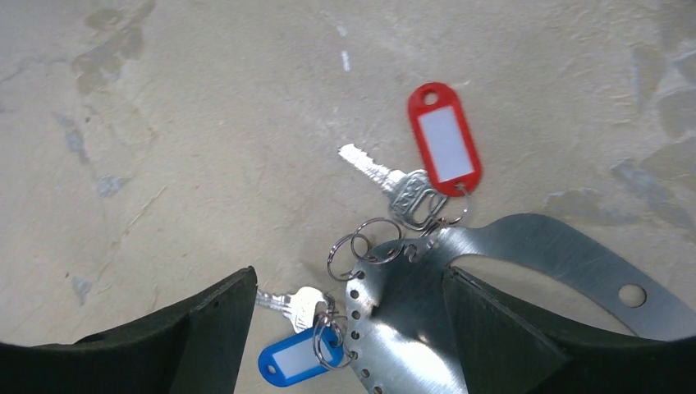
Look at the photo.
Prompt: If the photo is flipped horizontally, on which side of the red-tagged key located at x=436, y=112 would the silver key located at x=295, y=305 appear: right or left?
A: right
B: left
Response: A

Prompt: After rotating the image 180 degrees, would the blue-tagged key located at x=288, y=363 be shown lower than the red-tagged key located at x=436, y=112?
A: no
B: yes
Response: A

Prompt: If the image is given a quarter turn clockwise, would the blue-tagged key located at x=288, y=363 end up above or below the red-tagged key located at x=436, y=112?
A: above
B: below
Response: A

